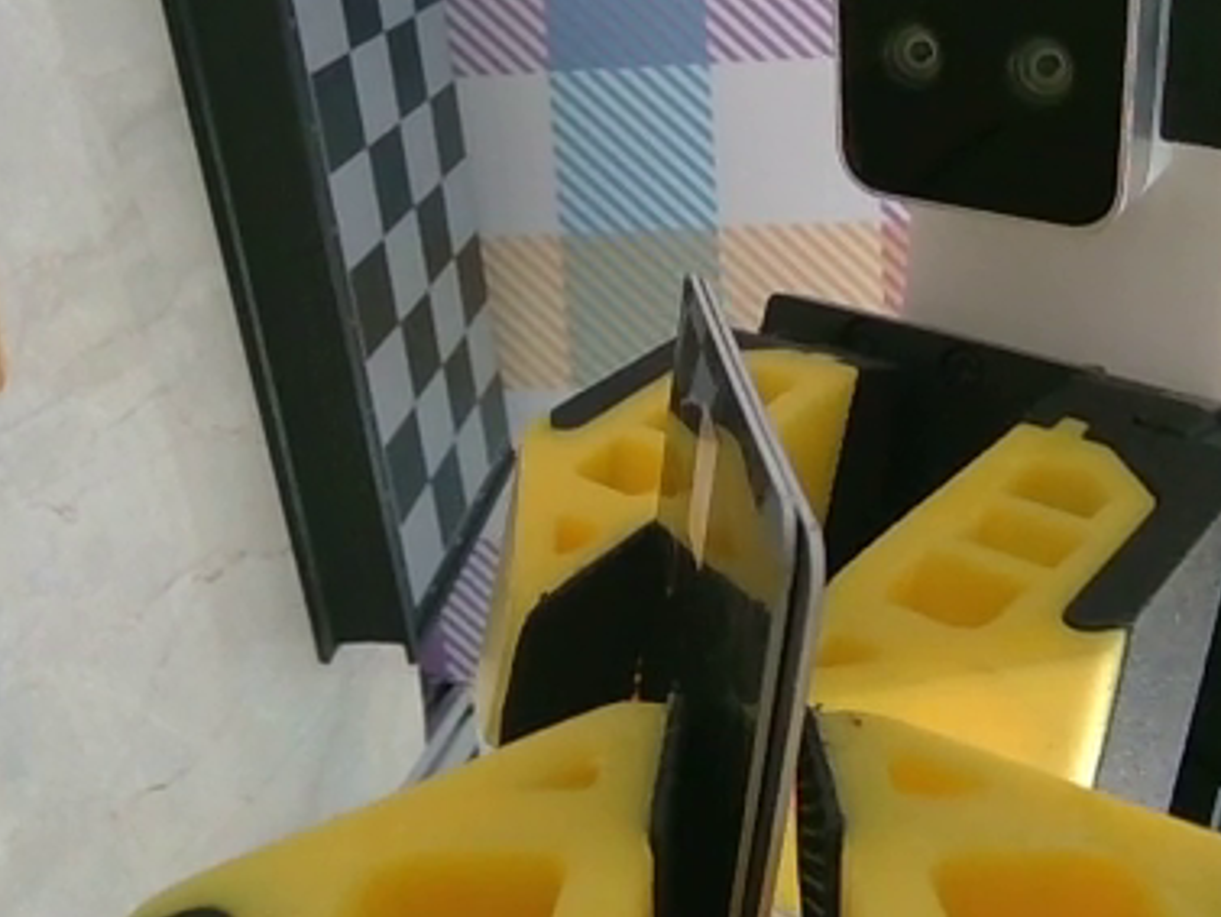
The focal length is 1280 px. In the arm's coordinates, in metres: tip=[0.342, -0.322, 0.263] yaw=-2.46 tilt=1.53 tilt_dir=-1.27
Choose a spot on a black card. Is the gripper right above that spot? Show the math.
Black card: pixel (733, 617)
Where the gripper would land: left of the image
Error right in the image ~ -0.018 m (as if seen from straight overhead; perspective puts the point's pixel right of the landing spot)
Error up in the image ~ 0.003 m
Image right, in the arm's axes = (cos(yaw), sin(yaw)) = (cos(-2.46), sin(-2.46)) = (-0.777, -0.630)
Image up, in the arm's axes = (-sin(yaw), cos(yaw)) = (0.630, -0.777)
Move = error right * image right + error up * image up = -0.018 * (-0.777, -0.630) + 0.003 * (0.630, -0.777) = (0.016, 0.009) m
Target = tip + move = (0.342, -0.322) + (0.016, 0.009) = (0.358, -0.313) m
Distance to move = sqrt(0.016**2 + 0.009**2) = 0.018 m
Lined up (within 0.02 m)? 0.018 < 0.02, so yes
